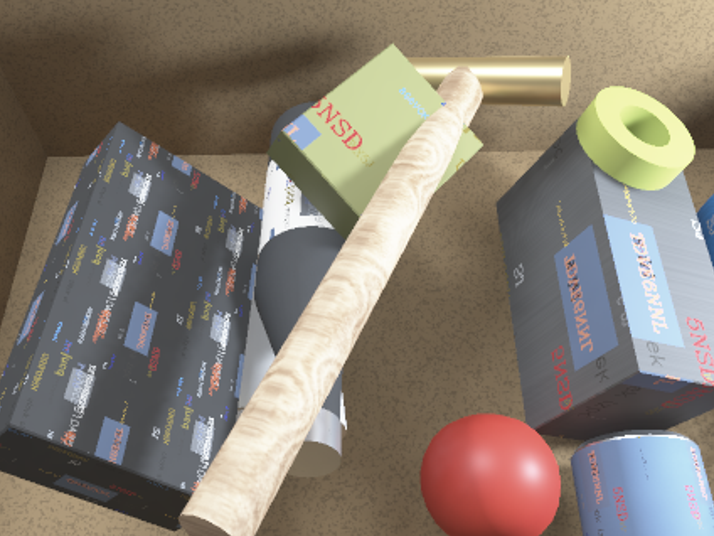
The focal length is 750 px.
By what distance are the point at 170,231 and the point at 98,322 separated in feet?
0.231

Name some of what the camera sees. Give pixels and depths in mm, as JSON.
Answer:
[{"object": "hammer", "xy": [352, 295], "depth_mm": 308}, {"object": "box", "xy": [612, 300], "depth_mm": 391}]

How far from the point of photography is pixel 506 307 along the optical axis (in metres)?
0.509

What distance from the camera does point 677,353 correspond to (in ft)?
1.246

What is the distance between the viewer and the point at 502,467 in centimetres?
37.9

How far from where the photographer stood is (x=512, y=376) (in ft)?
1.585

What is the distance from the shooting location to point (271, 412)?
26.8cm

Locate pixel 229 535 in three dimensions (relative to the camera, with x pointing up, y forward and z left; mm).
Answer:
(-85, 241, 41)

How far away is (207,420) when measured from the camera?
324 millimetres

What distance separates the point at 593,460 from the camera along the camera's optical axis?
40.4 centimetres

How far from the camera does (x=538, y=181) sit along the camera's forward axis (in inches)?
18.78

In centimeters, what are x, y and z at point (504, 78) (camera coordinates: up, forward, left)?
(10.4, 41.4, -8.0)
